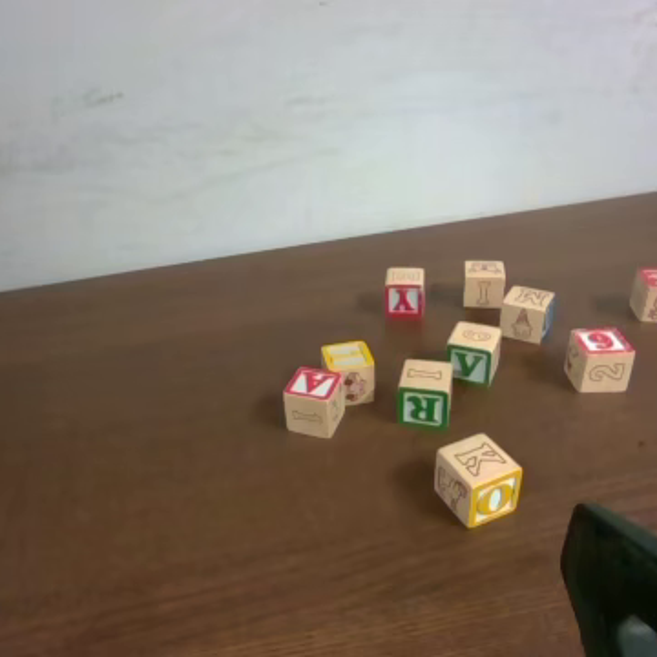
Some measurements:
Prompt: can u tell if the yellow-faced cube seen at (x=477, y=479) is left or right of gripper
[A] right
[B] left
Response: [A]

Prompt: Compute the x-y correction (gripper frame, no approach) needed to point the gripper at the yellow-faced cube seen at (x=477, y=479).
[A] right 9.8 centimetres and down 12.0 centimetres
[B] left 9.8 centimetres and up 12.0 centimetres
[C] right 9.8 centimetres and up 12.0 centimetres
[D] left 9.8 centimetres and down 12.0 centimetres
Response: [A]

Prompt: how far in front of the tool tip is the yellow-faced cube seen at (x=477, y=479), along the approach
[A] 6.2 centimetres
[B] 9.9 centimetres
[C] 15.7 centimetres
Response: [C]

